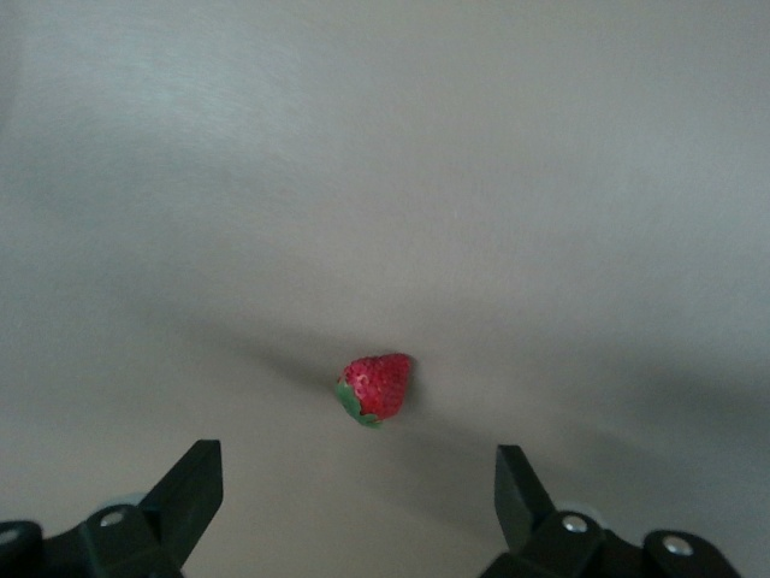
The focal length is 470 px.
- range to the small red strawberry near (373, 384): 21 cm
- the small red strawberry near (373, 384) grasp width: 3 cm
